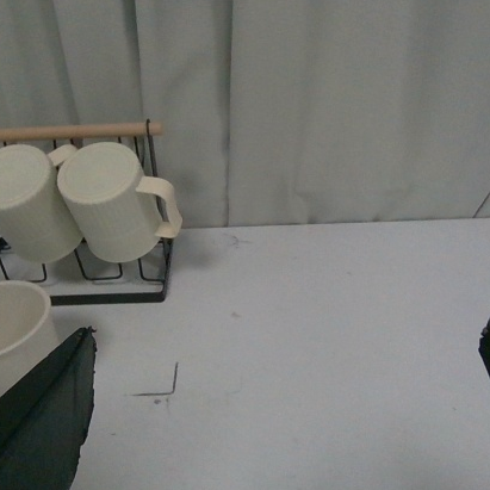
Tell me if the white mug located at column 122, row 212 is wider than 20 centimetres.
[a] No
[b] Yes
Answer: a
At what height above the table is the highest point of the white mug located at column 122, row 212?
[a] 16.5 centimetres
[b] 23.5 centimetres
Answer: a
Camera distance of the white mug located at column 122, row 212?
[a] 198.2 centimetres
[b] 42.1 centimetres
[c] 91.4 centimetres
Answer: b
